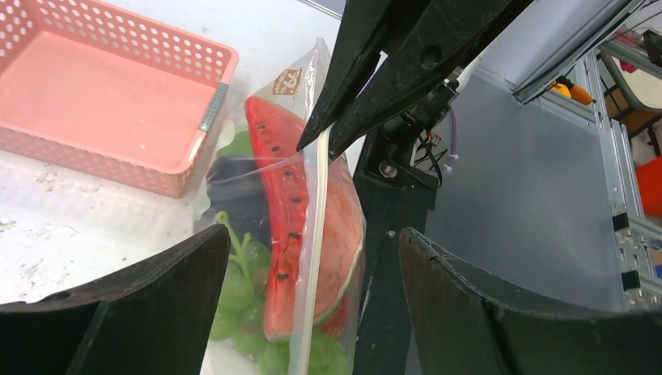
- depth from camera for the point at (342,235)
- About 0.19 m
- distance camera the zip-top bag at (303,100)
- About 0.20 m
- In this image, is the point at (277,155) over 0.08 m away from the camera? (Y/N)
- Y
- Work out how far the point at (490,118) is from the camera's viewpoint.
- About 0.71 m
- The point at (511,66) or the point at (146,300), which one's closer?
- The point at (146,300)
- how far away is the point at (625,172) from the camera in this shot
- About 0.76 m
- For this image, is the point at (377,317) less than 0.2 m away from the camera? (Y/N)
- N
